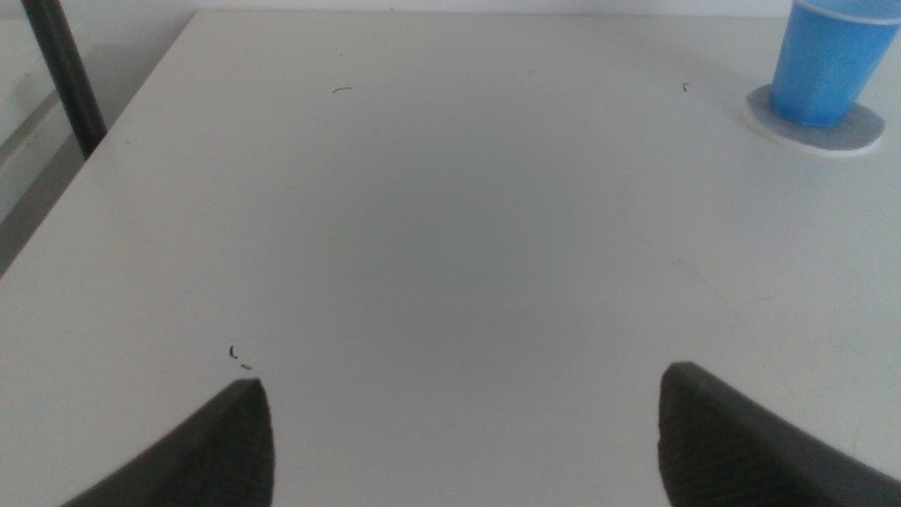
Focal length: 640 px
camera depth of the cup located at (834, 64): 38.8 cm
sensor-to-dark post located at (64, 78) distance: 37.0 cm
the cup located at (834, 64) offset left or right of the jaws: Right by 22.9 cm
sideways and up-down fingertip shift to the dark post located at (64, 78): Left by 22.7 cm, then up by 3.5 cm
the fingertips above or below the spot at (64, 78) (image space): Below
